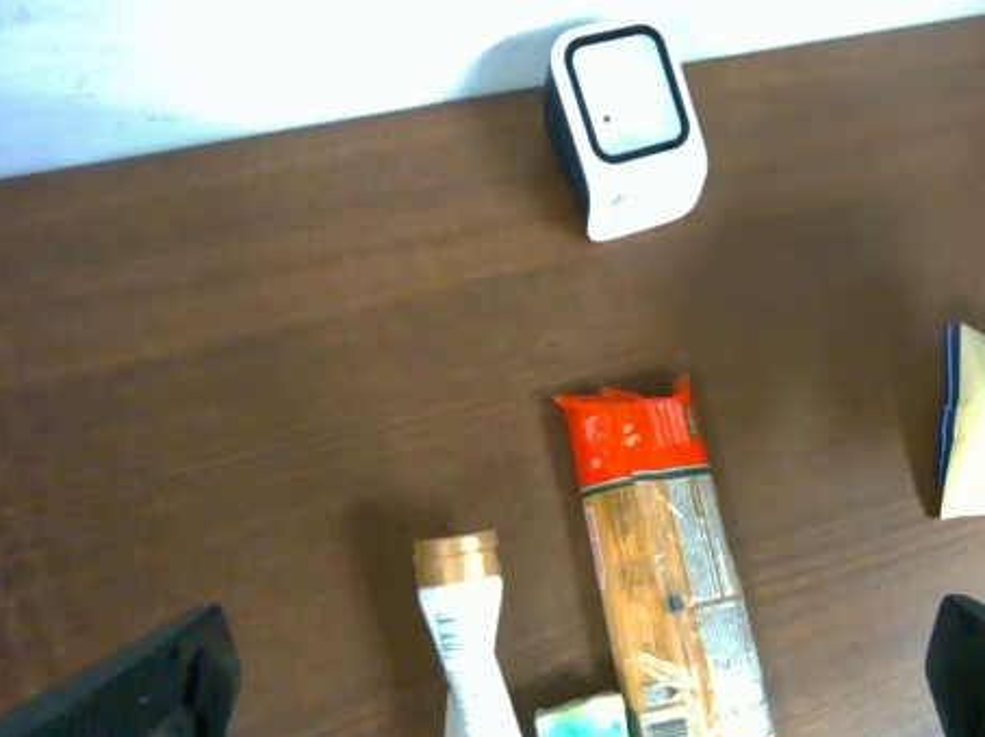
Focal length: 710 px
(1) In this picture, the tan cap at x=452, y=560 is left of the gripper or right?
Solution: Left.
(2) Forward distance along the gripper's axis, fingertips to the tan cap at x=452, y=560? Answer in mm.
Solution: 236mm.
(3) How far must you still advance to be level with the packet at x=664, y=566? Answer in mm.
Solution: 260mm.
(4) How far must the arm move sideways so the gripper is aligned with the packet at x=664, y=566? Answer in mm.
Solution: 45mm to the right.
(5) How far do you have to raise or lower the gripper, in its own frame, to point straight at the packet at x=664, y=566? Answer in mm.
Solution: 206mm down.
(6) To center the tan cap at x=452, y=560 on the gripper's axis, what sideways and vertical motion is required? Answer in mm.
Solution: 75mm to the left, then 181mm down.
